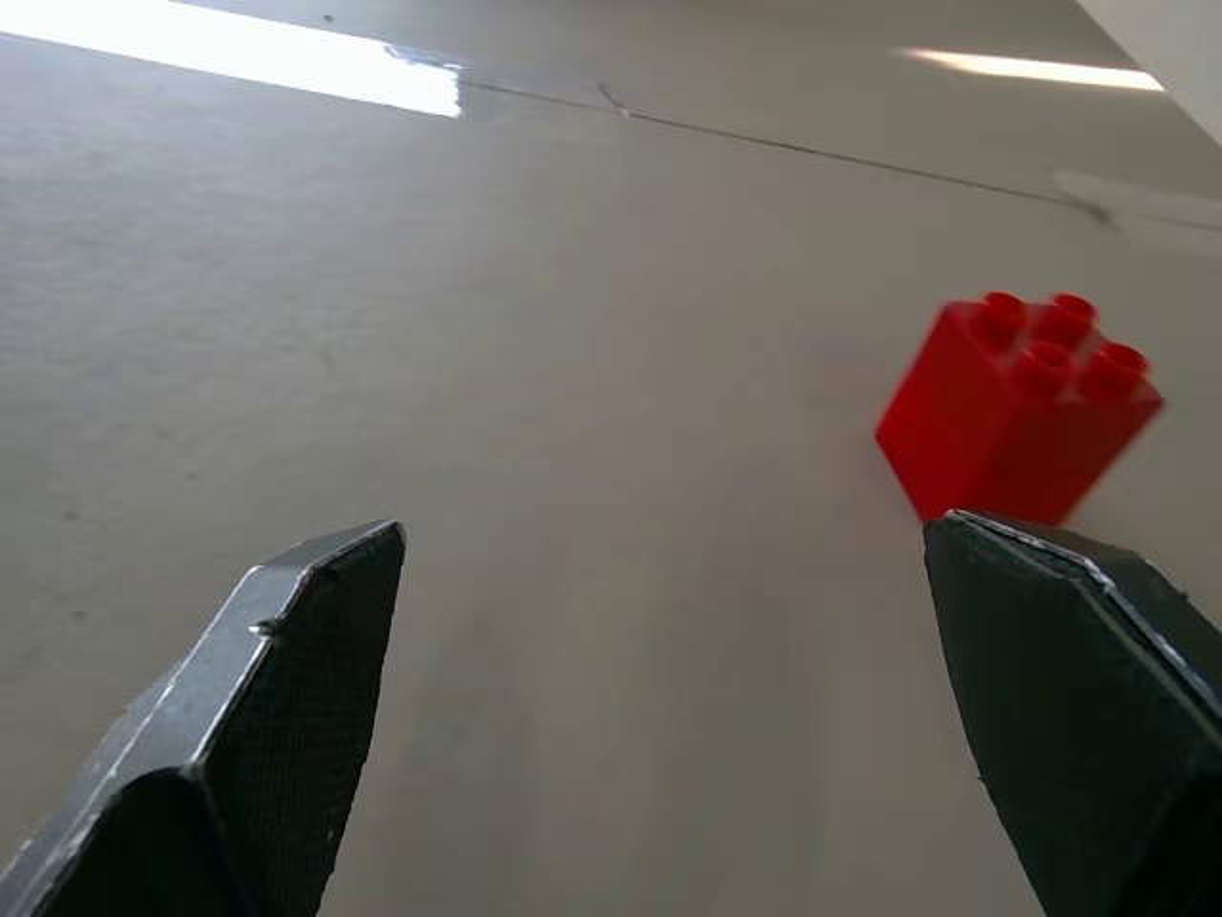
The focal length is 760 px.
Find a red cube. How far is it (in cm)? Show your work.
Pixel: (1020, 407)
Opposite edges: (916, 514), (1095, 308)
Span in pixels = sqrt((1095 - 916)^2 + (514 - 308)^2) = 273 px
Physical span ≈ 5.4 cm
Distance from the camera = focal length * physical span / span in pixels = 760 * 5.4 / 273 = 15.0 cm
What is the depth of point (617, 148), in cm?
26.4
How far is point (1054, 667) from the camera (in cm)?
7.2
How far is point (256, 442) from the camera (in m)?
0.15
